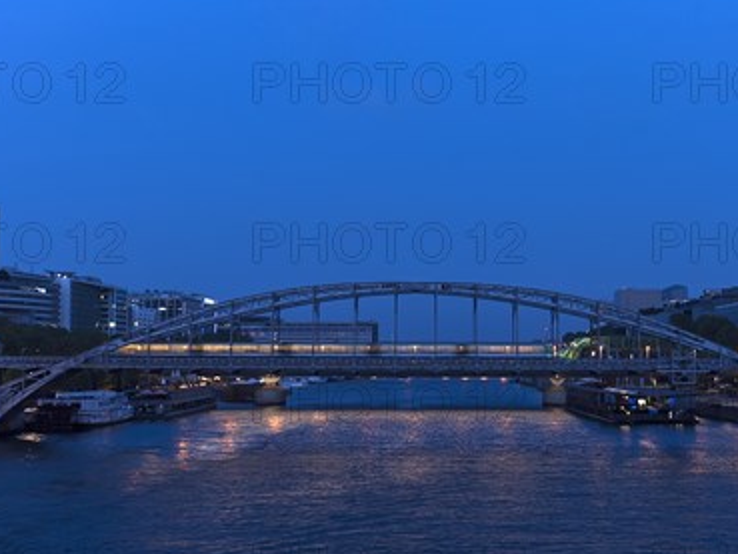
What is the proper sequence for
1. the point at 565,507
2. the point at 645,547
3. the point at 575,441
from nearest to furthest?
the point at 645,547 → the point at 565,507 → the point at 575,441

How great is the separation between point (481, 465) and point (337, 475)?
27.1 ft

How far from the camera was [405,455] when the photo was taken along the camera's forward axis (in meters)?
59.5

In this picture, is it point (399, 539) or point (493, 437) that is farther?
point (493, 437)

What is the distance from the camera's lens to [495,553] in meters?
31.4

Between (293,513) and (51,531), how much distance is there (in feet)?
27.2

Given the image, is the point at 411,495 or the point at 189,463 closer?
the point at 411,495

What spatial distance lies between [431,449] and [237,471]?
48.0ft

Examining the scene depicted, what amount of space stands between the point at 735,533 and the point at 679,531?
1.83 m

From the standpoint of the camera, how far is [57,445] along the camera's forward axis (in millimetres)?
68177

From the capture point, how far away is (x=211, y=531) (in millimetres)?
35446

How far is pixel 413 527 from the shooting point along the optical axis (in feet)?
118

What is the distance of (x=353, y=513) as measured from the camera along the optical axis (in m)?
38.8

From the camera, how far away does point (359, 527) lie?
36.0 metres

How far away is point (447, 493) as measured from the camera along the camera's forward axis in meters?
43.7

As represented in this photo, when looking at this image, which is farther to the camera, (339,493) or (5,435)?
(5,435)

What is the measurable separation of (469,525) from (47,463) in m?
28.9

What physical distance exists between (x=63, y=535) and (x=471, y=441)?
1492 inches

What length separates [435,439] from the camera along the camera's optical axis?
70918mm

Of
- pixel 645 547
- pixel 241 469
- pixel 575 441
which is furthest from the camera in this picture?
pixel 575 441

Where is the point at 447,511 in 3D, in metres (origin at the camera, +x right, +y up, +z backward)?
(2.87, -8.63, -39.14)

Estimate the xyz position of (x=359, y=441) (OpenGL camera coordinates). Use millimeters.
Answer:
(-630, -10681, -69602)

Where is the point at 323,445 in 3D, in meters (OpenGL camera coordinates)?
(-2.83, -10.45, -66.64)
